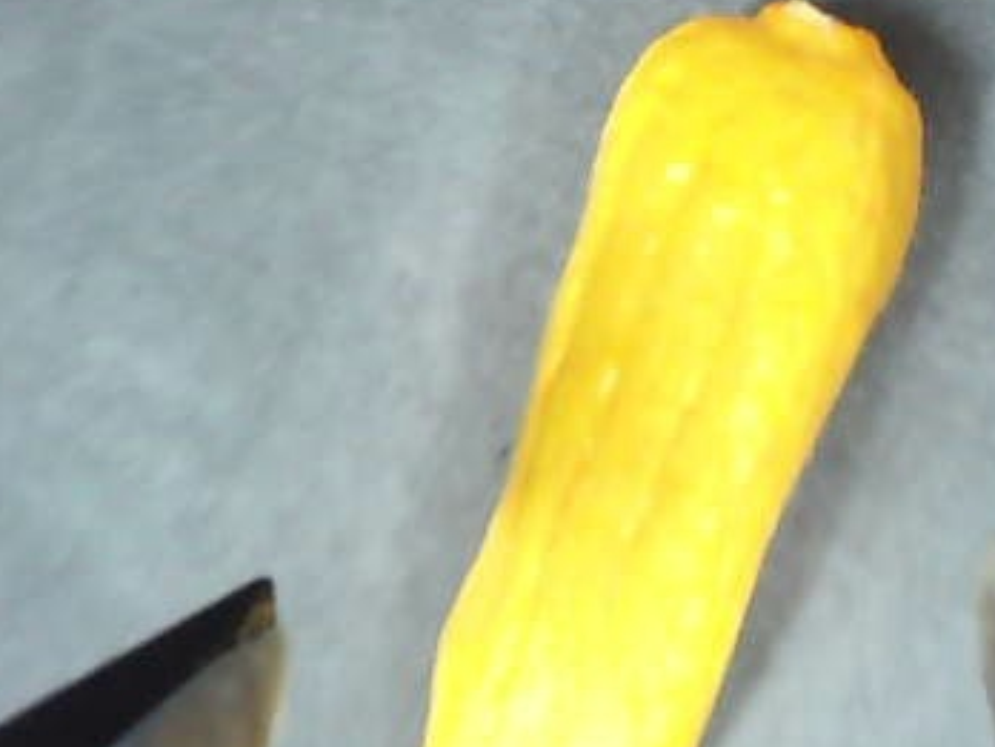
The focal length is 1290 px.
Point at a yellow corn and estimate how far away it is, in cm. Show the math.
Position in the image: (750, 213)
Endpoints: (518, 447), (773, 532)
Size in pixels = √((773 − 518)² + (532 − 447)²) = 269 px
True size ≈ 3.5 cm
Distance from the camera = focal length × true size / size in pixels = 1290 × 3.5 / 269 = 16.8 cm
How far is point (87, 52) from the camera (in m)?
0.199
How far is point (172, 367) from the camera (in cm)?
20.1
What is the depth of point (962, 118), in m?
0.183
